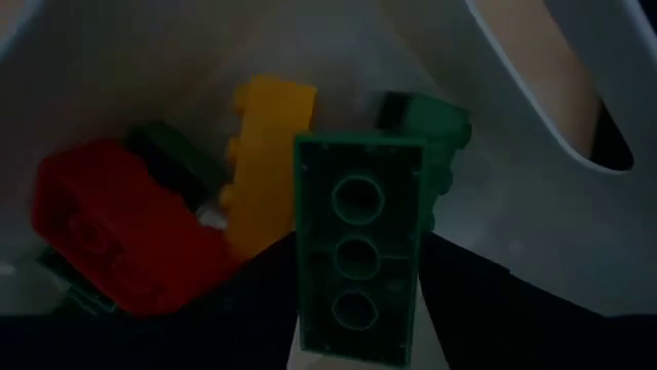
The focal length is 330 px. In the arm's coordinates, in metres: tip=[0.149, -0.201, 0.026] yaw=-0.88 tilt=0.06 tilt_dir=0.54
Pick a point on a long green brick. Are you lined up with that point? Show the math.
Long green brick: pixel (357, 256)
Spot straight below the gripper: (363, 243)
Gap right in the image ≈ -0.003 m
Gap up in the image ≈ 0.004 m
Image right, in the arm's axes = (cos(yaw), sin(yaw)) = (cos(-0.88), sin(-0.88)) = (0.637, -0.771)
Image up, in the arm's axes = (-sin(yaw), cos(yaw)) = (0.771, 0.637)
Move = gap right · image right + gap up · image up = -0.003 · (0.637, -0.771) + 0.004 · (0.771, 0.637) = (0.001, 0.005) m
Target = tip + move = (0.149, -0.201) + (0.001, 0.005) = (0.150, -0.196) m
Distance to move = √(0.001² + 0.005²) = 0.005 m
Lined up (within 0.02 m)? 0.005 < 0.02, so yes
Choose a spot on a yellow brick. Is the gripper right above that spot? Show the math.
Yellow brick: pixel (265, 154)
Spot straight below the gripper: (363, 243)
Gap right in the image ≈ -0.030 m
Gap up in the image ≈ 0.029 m
Image right, in the arm's axes = (cos(yaw), sin(yaw)) = (cos(-0.88), sin(-0.88)) = (0.637, -0.771)
Image up, in the arm's axes = (-sin(yaw), cos(yaw)) = (0.771, 0.637)
Move = gap right · image right + gap up · image up = -0.030 · (0.637, -0.771) + 0.029 · (0.771, 0.637) = (0.003, 0.042) m
Target = tip + move = (0.149, -0.201) + (0.003, 0.042) = (0.152, -0.159) m
Distance to move = √(0.003² + 0.042²) = 0.042 m
Lined up (within 0.02 m)? 0.042 ≥ 0.02, so no
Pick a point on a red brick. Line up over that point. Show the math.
Red brick: pixel (113, 242)
Spot straight below the gripper: (363, 243)
Gap right in the image ≈ -0.070 m
Gap up in the image ≈ 0.009 m
Image right, in the arm's axes = (cos(yaw), sin(yaw)) = (cos(-0.88), sin(-0.88)) = (0.637, -0.771)
Image up, in the arm's axes = (-sin(yaw), cos(yaw)) = (0.771, 0.637)
Move = gap right · image right + gap up · image up = -0.070 · (0.637, -0.771) + 0.009 · (0.771, 0.637) = (-0.038, 0.060) m
Target = tip + move = (0.149, -0.201) + (-0.038, 0.060) = (0.111, -0.141) m
Distance to move = √((-0.038)² + 0.060²) = 0.071 m
Already lined up (within 0.02 m)? 0.071 ≥ 0.02, so no
